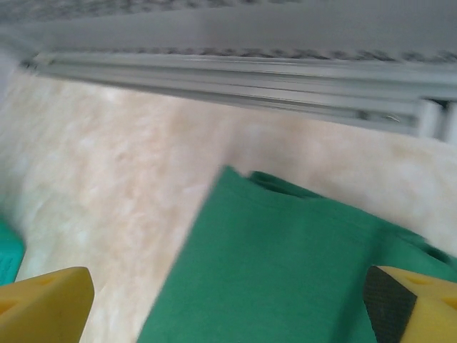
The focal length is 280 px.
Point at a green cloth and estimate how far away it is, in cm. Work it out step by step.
Location: (275, 259)
Edge pixels: (180, 255), (445, 255)
Size in the image = 445 − 180 = 265 px
Physical size ≈ 20.0 cm
Distance from the camera = focal length × physical size / size in the image = 280 × 20.0 / 265 = 21.1 cm
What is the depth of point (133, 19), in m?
0.309
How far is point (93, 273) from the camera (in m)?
0.317
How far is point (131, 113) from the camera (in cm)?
32.9
